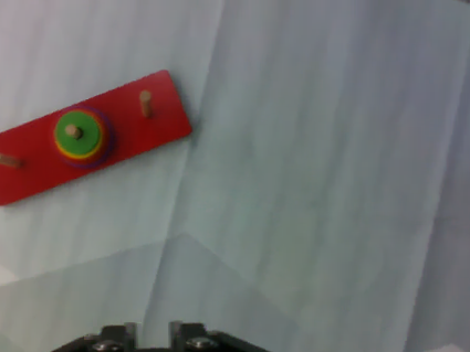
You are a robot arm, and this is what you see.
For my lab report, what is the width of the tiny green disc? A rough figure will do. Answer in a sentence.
The physical width of the tiny green disc comes out to 3 cm.

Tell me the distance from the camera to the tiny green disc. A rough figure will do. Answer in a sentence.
The tiny green disc has a depth from the camera of 39 cm.

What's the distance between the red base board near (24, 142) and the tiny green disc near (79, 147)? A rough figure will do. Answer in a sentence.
A straight line from the red base board near (24, 142) to the tiny green disc near (79, 147) would be 6 cm long.

